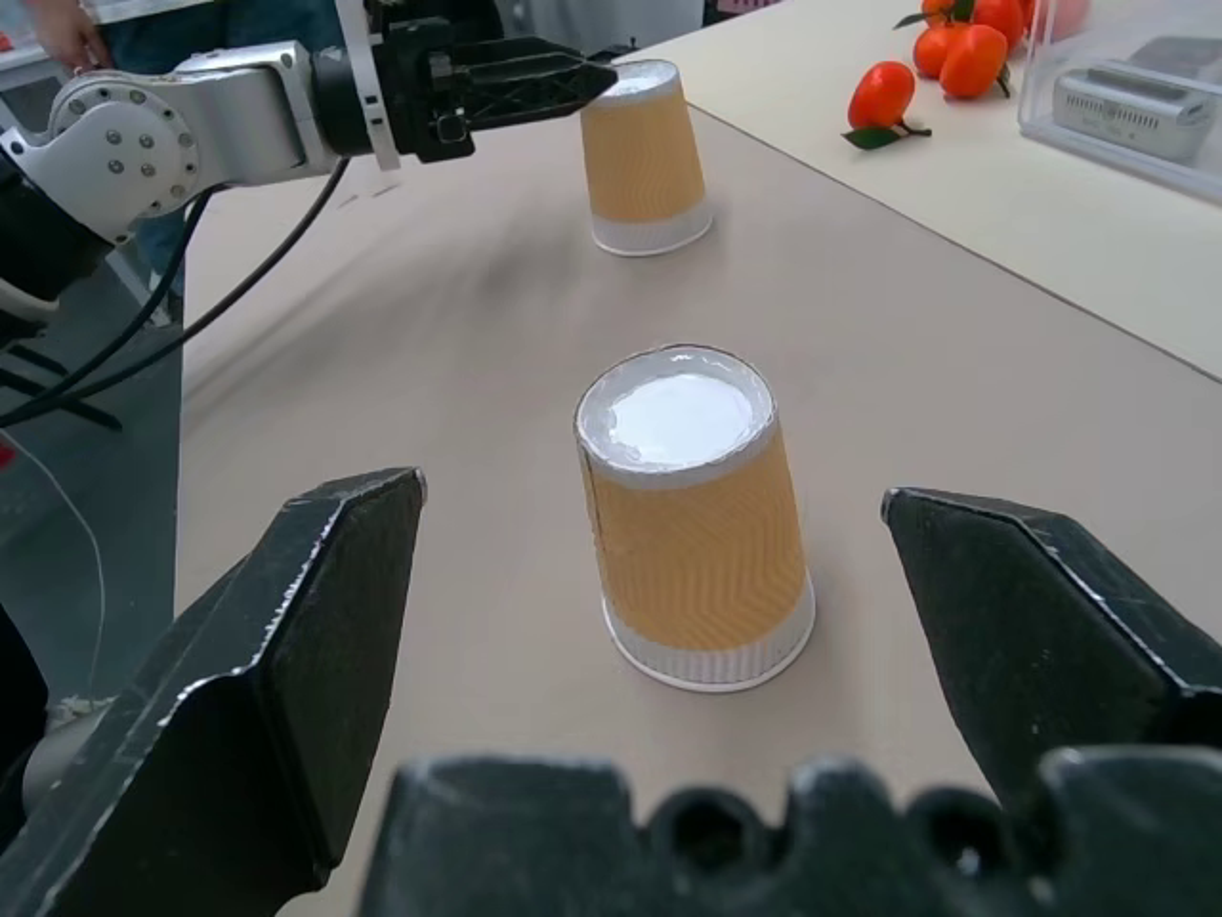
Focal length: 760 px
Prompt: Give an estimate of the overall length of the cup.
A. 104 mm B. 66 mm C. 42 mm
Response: A

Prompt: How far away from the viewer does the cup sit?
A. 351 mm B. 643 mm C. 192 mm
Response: C

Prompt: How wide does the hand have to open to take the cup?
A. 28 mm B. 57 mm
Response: B

